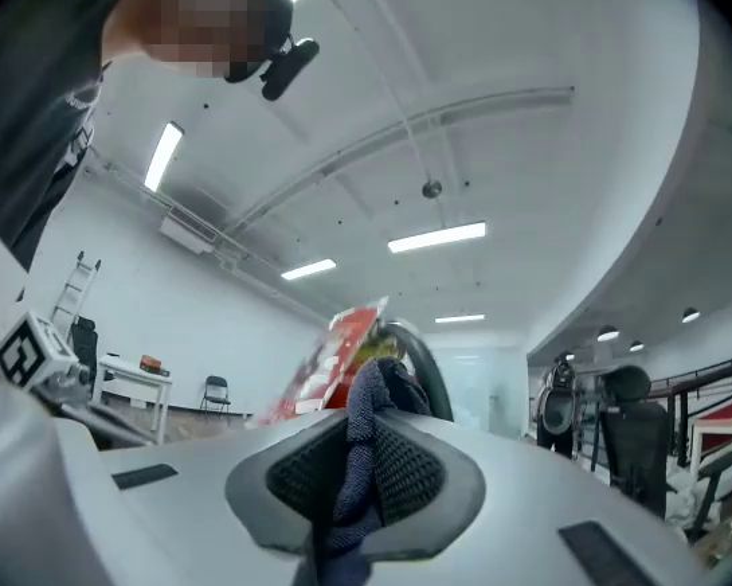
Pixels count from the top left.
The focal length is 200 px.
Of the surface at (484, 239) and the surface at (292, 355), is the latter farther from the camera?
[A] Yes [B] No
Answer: A
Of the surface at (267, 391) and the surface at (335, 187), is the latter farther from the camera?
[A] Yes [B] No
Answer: B
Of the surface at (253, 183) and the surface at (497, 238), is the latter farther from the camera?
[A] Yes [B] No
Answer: A
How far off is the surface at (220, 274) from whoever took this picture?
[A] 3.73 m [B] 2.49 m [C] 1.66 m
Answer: A
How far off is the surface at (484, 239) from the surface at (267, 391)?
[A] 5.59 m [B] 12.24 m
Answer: A
